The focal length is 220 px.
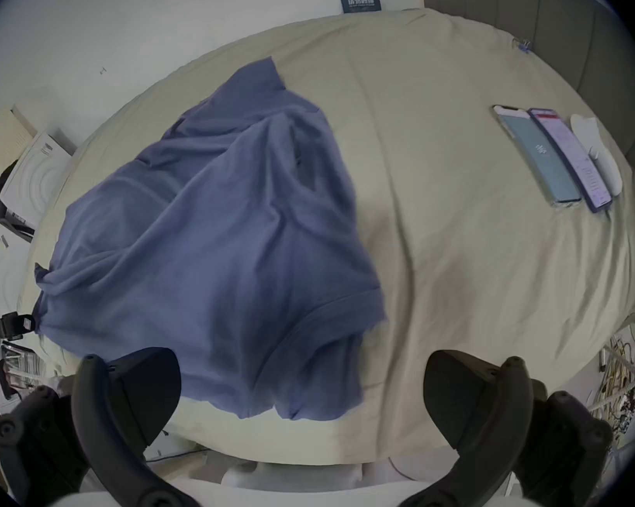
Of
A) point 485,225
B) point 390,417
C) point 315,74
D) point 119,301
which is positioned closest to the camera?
point 390,417

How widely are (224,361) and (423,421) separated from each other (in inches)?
6.29

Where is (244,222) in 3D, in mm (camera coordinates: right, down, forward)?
(-71, -30, 206)

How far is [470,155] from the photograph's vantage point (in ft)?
0.52

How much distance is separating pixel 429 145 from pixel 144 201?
0.37 metres

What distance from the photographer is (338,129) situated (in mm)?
194

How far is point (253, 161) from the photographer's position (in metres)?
0.23

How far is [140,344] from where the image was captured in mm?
178

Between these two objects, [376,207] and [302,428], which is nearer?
[302,428]

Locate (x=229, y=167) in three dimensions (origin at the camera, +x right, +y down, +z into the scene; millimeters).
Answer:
(-100, -99, 226)

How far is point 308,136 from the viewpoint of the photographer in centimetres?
20.3

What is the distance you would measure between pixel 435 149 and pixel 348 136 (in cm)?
8.2

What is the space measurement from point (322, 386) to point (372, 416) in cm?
3.8

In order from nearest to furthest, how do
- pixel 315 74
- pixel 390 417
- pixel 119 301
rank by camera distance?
pixel 390 417 < pixel 119 301 < pixel 315 74

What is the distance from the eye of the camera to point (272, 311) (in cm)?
17.4

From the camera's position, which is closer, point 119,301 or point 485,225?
point 485,225

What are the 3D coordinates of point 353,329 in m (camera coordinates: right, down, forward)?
(0.023, 0.046, 0.129)

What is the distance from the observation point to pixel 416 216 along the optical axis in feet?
0.49

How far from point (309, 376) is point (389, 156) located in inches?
7.40

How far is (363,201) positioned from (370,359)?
0.364 feet

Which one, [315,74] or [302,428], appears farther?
[315,74]

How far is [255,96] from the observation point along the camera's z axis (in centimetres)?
23.8

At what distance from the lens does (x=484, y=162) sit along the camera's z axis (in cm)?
15.5
